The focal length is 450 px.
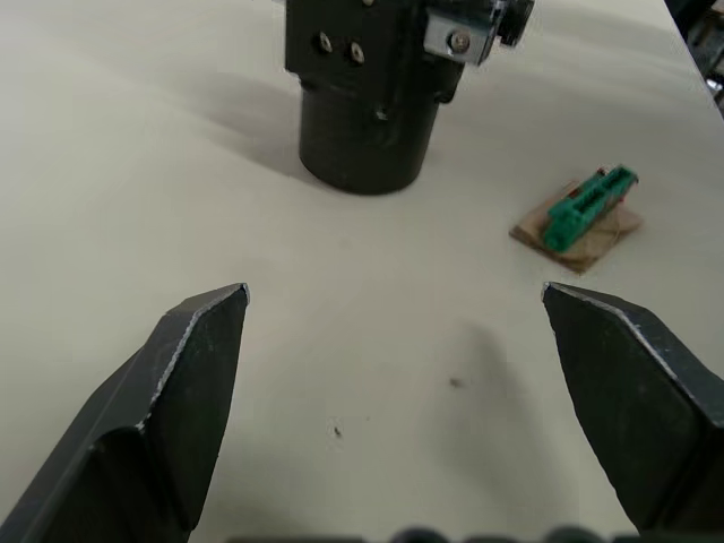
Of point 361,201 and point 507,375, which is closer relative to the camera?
point 507,375

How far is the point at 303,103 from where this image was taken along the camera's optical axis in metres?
0.148

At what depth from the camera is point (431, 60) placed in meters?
0.125

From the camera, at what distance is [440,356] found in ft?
0.387

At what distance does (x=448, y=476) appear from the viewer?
0.318 ft

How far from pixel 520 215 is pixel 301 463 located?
119mm

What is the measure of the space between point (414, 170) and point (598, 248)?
70 millimetres

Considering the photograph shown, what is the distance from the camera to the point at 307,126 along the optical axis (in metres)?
0.151

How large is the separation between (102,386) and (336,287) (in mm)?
75

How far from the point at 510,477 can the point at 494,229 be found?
0.088 metres

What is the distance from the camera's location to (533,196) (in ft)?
0.577

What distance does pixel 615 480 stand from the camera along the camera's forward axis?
0.242ft

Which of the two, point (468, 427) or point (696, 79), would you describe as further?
point (696, 79)

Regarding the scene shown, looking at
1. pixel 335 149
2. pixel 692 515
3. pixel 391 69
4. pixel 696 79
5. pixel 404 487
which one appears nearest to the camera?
pixel 692 515

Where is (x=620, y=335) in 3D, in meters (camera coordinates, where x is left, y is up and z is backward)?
(-0.043, -0.011, -0.073)

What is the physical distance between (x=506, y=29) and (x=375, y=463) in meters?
0.123

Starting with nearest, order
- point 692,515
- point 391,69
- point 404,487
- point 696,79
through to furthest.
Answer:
point 692,515 → point 404,487 → point 391,69 → point 696,79

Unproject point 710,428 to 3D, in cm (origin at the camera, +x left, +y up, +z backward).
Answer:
(-4.5, -2.1, -5.7)

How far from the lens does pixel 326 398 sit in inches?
4.18

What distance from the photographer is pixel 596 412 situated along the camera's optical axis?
8.0 centimetres

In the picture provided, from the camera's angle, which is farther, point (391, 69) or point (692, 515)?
point (391, 69)

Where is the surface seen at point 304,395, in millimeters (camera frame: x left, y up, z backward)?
(13, -30, -106)

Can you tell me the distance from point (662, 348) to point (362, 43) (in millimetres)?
97
